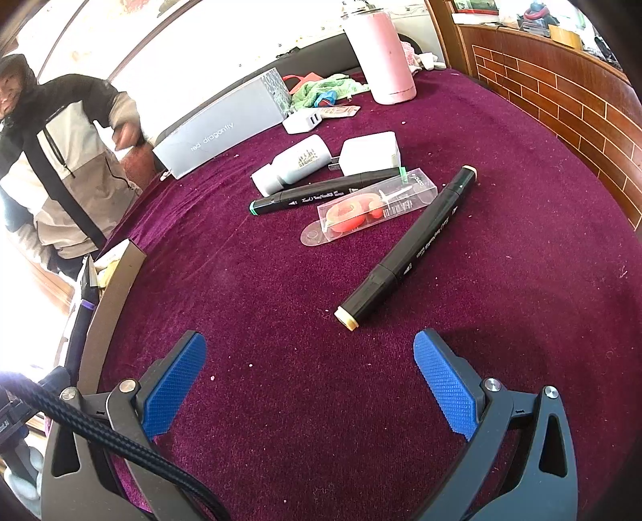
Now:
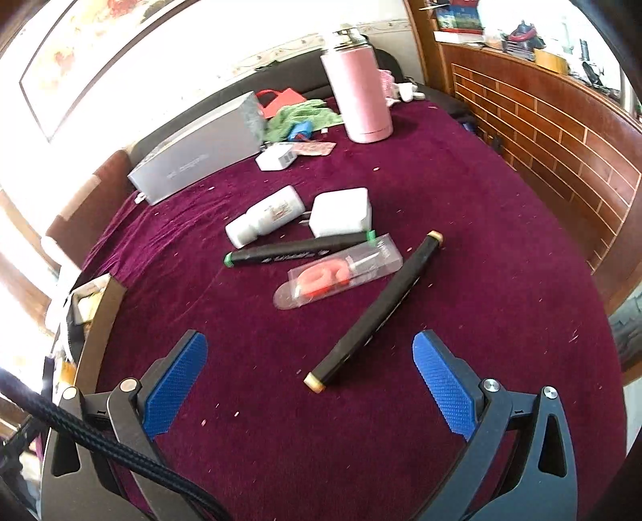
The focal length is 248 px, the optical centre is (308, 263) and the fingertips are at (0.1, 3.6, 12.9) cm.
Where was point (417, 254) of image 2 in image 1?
[453, 184]
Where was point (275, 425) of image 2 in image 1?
[296, 375]
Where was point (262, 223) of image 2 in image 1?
[288, 172]
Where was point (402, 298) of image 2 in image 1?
[442, 225]
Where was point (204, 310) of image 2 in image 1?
[225, 259]
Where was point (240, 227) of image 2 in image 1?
[265, 177]
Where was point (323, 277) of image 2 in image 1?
[353, 209]
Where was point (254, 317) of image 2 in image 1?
[279, 258]
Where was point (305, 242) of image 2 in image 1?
[333, 181]
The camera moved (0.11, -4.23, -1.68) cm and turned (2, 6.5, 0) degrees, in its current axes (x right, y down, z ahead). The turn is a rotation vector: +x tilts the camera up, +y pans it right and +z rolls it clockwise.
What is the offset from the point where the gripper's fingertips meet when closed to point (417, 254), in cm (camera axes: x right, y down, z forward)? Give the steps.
Match in image 1: (453, 184)
Lens distortion: too large to triangulate
Depth ≈ 17.1 cm
Right of the camera ≈ 8.1 cm
Down from the camera ≈ -0.7 cm
Offset = (right, down, depth) - fingertips = (8.1, -0.7, 17.1) - (0.1, 3.6, 12.9) = (8.0, -4.3, 4.2) cm
If I closed now, would that point be between the fingertips? no
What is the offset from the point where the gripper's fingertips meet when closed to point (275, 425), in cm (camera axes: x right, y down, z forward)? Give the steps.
Match in image 1: (296, 375)
Lens distortion: too large to triangulate
Depth ≈ 14.0 cm
Right of the camera ≈ -2.2 cm
Down from the camera ≈ 10.9 cm
Offset = (right, down, depth) - fingertips = (-2.2, 10.9, 14.0) - (0.1, 3.6, 12.9) = (-2.3, 7.3, 1.1) cm
If I closed now, would that point be between the fingertips? no
